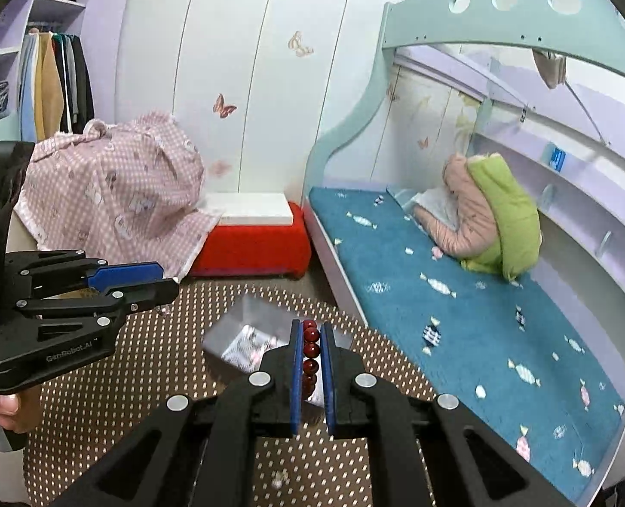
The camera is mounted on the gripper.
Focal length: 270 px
Where along the depth axis is the grey metal box located at (242, 323), counting from the camera? A rough figure will do.
Answer:
13 inches.
How far back from the lens is the spot at (451, 238)? A rough figure will do.
Answer:
46 inches.
Where along the depth axis is the spot at (390, 323), counting from the camera? A rough figure will do.
Answer:
31 inches.
Checking: how far is the spot at (497, 362) from my camera right now? A rough figure will do.
Answer:
27 inches.
How far is the spot at (471, 329) from me, looking through this camera? A rough figure will do.
Answer:
31 inches.
Quick one: depth of the spot at (211, 258)? A rough figure will do.
Answer:
50 inches.
how much deeper in the frame is the spot at (353, 195) than the spot at (127, 342)
A rough figure will do.
Answer:
50 inches.
